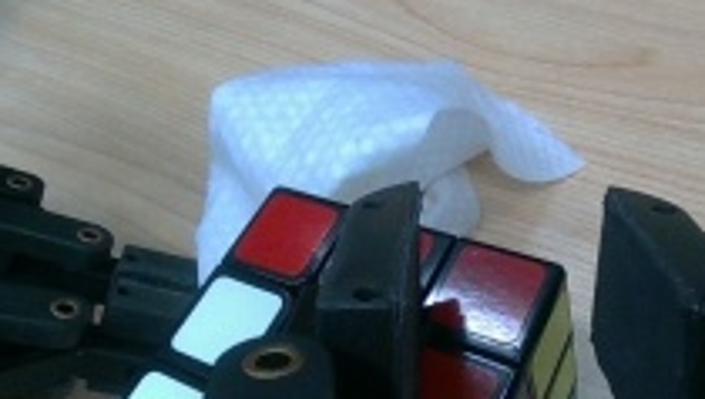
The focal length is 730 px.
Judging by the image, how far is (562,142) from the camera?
7.71 inches

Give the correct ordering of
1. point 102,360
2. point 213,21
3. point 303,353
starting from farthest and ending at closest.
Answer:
point 213,21 → point 102,360 → point 303,353

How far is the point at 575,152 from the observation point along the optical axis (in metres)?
0.192

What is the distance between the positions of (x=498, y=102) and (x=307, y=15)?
0.097 metres

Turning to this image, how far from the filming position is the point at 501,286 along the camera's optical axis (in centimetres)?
9.6

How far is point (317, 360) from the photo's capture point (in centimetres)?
6.8

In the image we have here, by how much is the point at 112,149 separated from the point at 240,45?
0.057 metres

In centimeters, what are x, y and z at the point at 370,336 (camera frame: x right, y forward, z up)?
(0.2, 7.1, -1.3)

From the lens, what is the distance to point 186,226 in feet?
0.710

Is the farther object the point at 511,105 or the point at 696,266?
the point at 511,105

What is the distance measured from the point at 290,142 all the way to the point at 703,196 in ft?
0.332

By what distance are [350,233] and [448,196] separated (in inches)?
3.77

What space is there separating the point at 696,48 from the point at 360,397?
0.177 metres

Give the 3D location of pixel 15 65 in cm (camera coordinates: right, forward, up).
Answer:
(-12.7, 29.7, 5.1)

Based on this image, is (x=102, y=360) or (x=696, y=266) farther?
(x=102, y=360)

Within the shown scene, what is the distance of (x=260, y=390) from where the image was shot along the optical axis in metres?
0.065

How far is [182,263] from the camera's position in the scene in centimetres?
16.5

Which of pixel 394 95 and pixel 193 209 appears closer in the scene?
pixel 394 95

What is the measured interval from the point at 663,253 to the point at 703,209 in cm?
10.6

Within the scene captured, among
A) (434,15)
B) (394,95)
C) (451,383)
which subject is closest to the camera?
(451,383)

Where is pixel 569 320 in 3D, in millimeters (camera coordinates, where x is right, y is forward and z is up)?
(33, 106, -18)

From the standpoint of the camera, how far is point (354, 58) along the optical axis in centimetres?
24.3

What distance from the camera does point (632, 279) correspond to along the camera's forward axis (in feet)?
0.270
